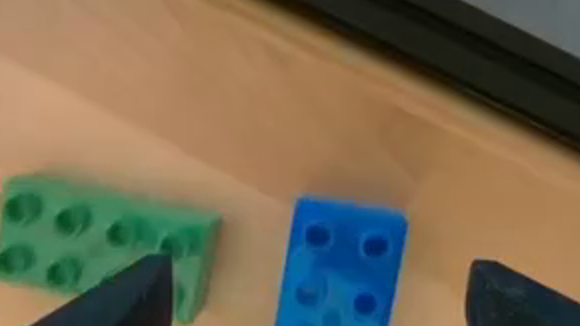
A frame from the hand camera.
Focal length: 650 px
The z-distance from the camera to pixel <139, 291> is 8.8 centimeters.
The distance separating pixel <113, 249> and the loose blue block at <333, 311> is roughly 7.4 centimeters.
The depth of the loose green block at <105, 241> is 21.1 centimeters.
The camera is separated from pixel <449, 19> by 21.5 centimeters.
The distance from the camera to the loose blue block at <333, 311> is 19.9 centimeters.
